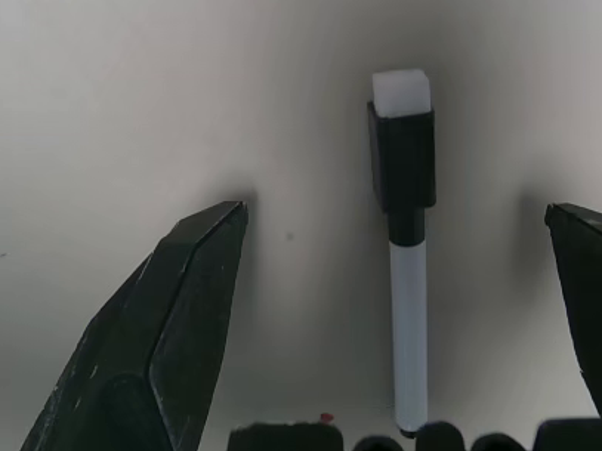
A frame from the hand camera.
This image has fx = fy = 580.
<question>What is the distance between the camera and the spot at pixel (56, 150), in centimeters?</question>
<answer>The depth is 11.9 cm.</answer>
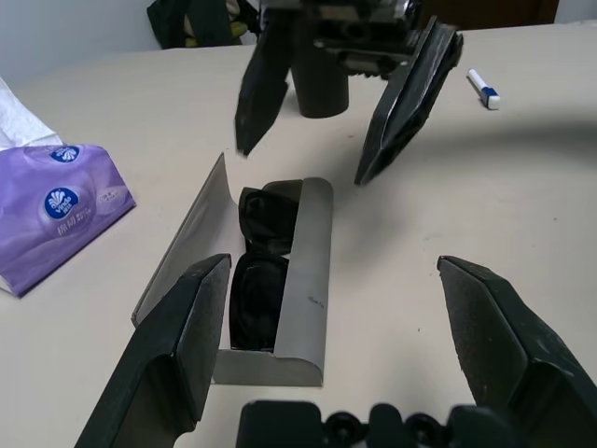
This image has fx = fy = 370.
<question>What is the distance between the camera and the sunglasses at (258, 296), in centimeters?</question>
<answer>The depth is 19.4 cm.</answer>
